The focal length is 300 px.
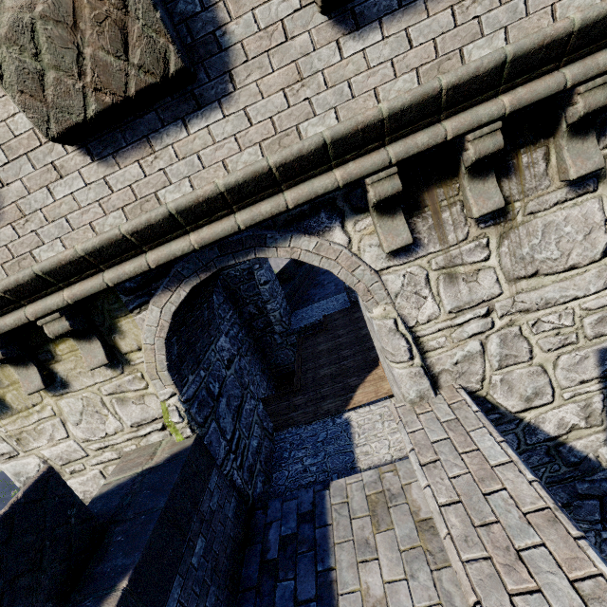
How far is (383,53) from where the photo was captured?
8.39 feet

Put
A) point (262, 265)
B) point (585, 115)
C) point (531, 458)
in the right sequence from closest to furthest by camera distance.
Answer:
point (585, 115) < point (531, 458) < point (262, 265)

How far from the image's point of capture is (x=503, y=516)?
2.54 m

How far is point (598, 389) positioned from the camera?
4129 millimetres

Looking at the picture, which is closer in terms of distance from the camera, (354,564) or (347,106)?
(347,106)

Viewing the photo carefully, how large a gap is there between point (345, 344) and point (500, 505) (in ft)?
22.7

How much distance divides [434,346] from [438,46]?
3.11m

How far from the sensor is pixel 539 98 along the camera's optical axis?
2711 mm

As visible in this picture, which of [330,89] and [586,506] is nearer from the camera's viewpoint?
[330,89]

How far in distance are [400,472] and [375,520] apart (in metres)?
0.74

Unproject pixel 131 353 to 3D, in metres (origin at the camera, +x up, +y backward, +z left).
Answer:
(-0.66, -4.03, 2.29)

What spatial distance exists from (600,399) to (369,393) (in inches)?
153

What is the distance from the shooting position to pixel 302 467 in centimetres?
581

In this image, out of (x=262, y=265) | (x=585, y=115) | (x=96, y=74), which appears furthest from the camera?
(x=262, y=265)

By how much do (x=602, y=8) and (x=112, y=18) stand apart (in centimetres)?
374

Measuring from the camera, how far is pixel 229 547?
402 centimetres

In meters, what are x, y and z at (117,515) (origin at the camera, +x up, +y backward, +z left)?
(-2.38, -3.40, 2.09)

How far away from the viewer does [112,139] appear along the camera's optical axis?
9.15 feet

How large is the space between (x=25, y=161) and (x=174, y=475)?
12.0 feet

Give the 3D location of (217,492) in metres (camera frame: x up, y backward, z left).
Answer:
(-2.63, -4.21, 1.19)

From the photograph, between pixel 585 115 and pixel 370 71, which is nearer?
pixel 370 71

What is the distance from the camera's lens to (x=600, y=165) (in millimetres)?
3078

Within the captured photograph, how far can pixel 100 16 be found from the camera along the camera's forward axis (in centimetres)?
214
